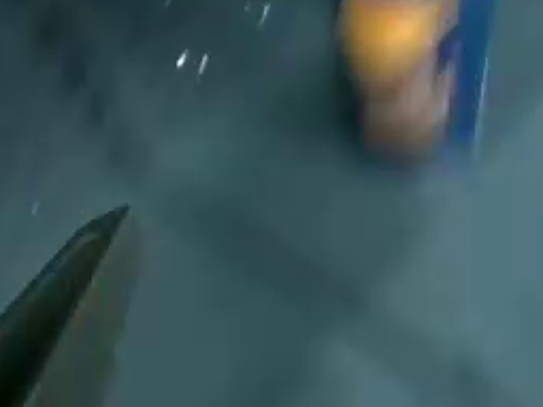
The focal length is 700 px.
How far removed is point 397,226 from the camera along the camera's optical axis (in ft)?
1.059

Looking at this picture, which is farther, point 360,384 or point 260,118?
point 260,118

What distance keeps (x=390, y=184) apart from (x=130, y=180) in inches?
5.36

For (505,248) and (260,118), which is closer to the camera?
(505,248)

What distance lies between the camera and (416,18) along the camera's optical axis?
269 millimetres

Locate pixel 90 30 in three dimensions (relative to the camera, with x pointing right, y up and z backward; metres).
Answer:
(-0.078, 0.075, -0.329)

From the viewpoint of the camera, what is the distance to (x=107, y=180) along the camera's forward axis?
37.3 centimetres

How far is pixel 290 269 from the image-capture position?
0.321 m

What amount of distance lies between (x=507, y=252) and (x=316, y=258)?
87 millimetres

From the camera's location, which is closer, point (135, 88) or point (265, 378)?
point (265, 378)

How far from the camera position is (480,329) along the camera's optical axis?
28.1cm

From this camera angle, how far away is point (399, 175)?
341mm

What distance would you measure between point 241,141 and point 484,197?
0.131 meters

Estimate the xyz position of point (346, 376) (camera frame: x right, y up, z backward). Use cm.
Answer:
(3.1, -7.1, -28.1)

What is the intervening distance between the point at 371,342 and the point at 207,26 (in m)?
0.188

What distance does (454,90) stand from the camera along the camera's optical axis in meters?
0.300

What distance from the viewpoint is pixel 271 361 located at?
0.293 metres

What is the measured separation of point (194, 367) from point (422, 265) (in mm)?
109

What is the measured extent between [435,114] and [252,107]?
0.386 ft

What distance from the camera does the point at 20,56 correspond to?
311mm

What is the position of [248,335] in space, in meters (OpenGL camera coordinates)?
(-0.010, -0.058, -0.303)
